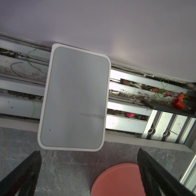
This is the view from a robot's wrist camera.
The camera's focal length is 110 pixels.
Prompt: offset fingertips→the pink watering can at pixel x=115, y=180, gripper frame, all three axes
Reply in plain English.
Response: Go 4.0 centimetres to the right, 9.0 centimetres down and 2.9 centimetres forward.

